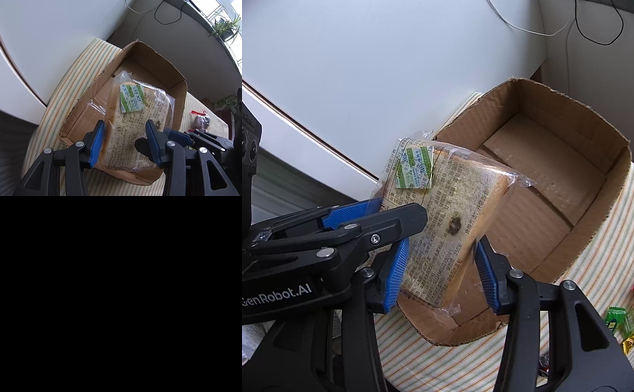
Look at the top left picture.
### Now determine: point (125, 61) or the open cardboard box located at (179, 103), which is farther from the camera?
point (125, 61)

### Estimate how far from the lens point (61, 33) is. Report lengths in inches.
4.7

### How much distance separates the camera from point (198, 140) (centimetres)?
11.6

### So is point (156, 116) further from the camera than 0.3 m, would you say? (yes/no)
No.

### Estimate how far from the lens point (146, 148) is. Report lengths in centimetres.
10.7

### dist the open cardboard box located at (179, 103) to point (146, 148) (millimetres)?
168

